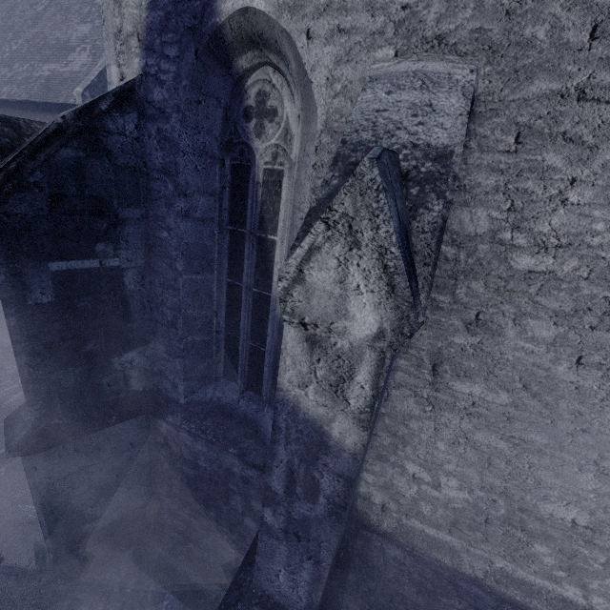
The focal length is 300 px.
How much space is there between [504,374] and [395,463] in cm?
131

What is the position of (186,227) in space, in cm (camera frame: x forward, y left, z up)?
(308, 120, 78)

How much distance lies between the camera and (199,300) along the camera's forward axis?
342 centimetres

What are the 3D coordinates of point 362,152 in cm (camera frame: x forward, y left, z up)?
(157, -30, 79)

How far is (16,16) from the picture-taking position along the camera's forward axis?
1494cm

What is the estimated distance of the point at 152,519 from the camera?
4613 millimetres

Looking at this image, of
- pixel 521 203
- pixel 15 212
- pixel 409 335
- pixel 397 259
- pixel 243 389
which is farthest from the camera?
pixel 243 389

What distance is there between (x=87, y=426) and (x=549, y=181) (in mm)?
4801

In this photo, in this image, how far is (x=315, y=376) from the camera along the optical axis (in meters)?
1.46

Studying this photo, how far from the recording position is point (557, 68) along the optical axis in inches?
65.1

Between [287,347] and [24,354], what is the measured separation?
9.98 feet

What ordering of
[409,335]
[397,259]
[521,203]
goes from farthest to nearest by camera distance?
[521,203] → [409,335] → [397,259]

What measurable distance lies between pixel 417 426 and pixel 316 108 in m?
2.66

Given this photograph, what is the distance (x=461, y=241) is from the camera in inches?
81.9

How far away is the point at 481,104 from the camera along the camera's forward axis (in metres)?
1.83

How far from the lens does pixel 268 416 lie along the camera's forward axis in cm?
354

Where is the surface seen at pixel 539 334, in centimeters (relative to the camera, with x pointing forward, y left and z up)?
(205, -158, -20)

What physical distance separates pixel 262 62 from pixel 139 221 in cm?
190

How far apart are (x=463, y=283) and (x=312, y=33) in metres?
2.02

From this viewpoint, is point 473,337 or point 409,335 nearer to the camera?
point 409,335

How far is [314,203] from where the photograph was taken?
4.89 ft

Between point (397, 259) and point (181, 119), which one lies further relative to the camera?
point (181, 119)
